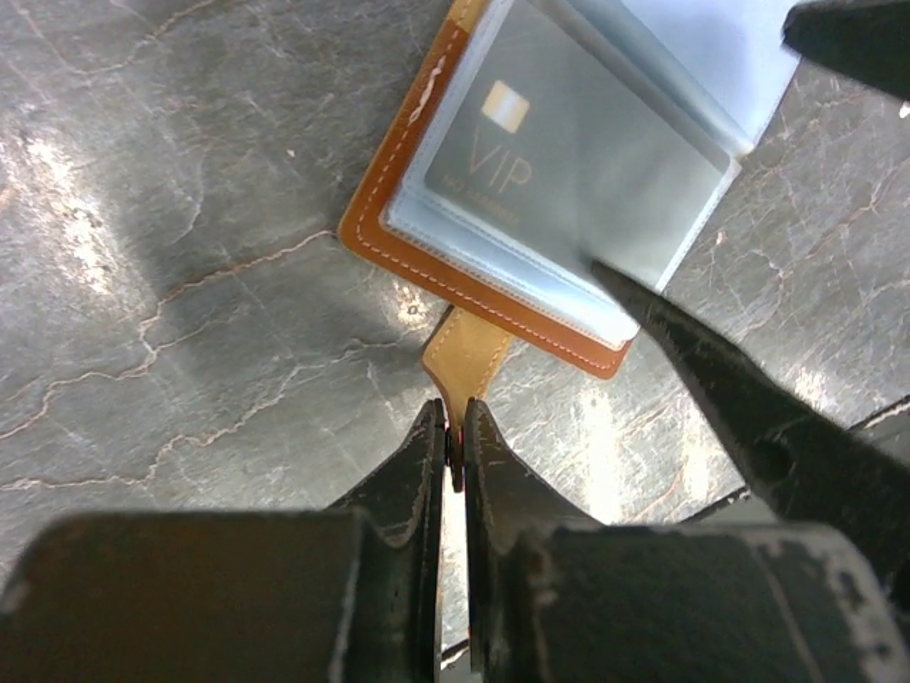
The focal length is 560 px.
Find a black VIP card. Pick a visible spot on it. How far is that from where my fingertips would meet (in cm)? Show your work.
Where the fingertips would meet: pixel (455, 417), depth ≈ 14.9 cm
Black VIP card: pixel (560, 152), depth ≈ 14.6 cm
Ahead = object depth - fingertip depth = 14.6 - 14.9 = -0.3 cm
Right of the fingertips ≈ 2.8 cm
Down from the fingertips ≈ -7.0 cm
Total distance = √(ahead² + right² + down²) = √((-0.3)² + 2.8² + (-7.0)²) = 7.5 cm
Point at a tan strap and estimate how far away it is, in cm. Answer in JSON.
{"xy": [465, 349], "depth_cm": 16.0}
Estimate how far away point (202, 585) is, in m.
0.03
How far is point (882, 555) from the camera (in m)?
0.07
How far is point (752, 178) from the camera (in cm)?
18.9
